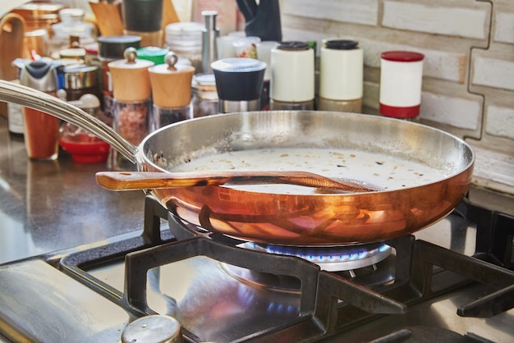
The camera is separated from the canister with red lid at pixel (401,84) by 146 cm.
In camera coordinates, the metal bottle has a depth of 167 cm.
A string stretched from the spot at (478,79) to the white canister with black lid at pixel (341,76) would measure 18 cm.
